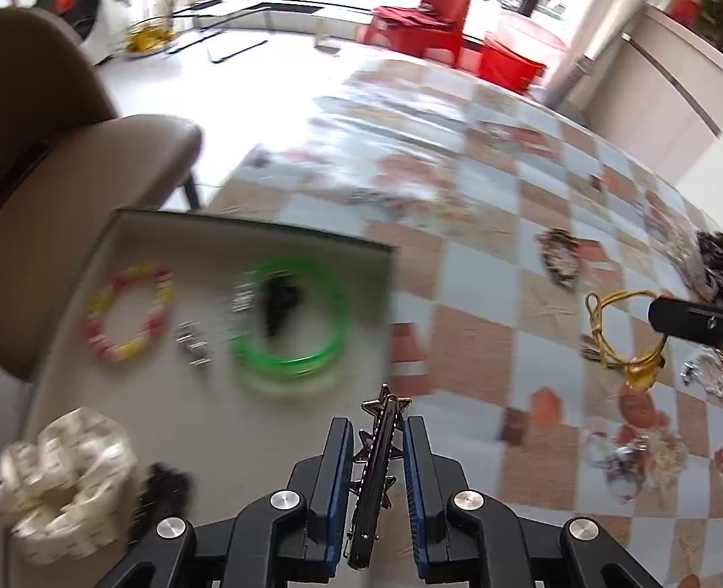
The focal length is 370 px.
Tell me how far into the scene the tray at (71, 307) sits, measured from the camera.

190 millimetres

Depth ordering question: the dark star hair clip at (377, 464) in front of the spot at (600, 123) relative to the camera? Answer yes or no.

yes

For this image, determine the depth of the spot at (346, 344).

233 millimetres

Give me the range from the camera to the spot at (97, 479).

145 millimetres

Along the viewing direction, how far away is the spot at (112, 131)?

505 millimetres

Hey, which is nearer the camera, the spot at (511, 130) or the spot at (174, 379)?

the spot at (174, 379)

